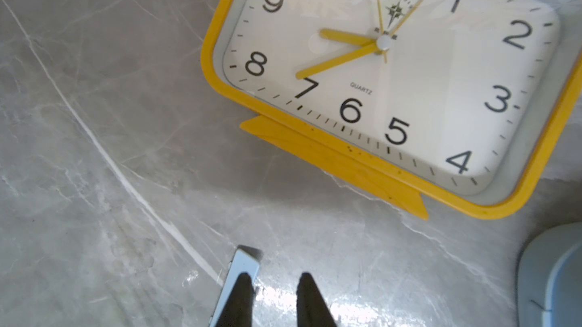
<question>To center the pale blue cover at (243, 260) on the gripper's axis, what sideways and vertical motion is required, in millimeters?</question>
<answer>Left 17 millimetres, down 46 millimetres.</answer>
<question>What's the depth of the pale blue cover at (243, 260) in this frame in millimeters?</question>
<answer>161 millimetres.</answer>
